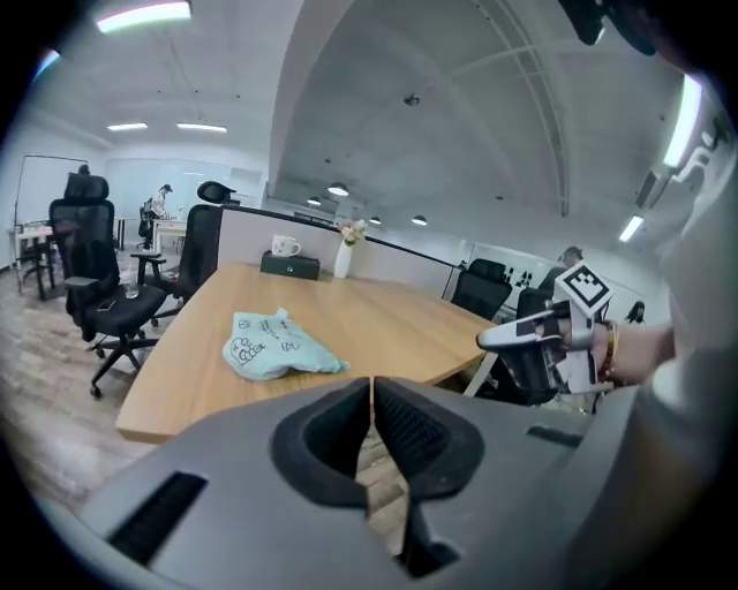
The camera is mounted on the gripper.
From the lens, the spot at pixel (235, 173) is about 3312 mm away.
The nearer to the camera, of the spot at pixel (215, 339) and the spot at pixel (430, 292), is the spot at pixel (215, 339).
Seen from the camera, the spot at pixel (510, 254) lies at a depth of 4560 mm.
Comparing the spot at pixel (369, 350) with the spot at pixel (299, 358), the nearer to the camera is the spot at pixel (299, 358).
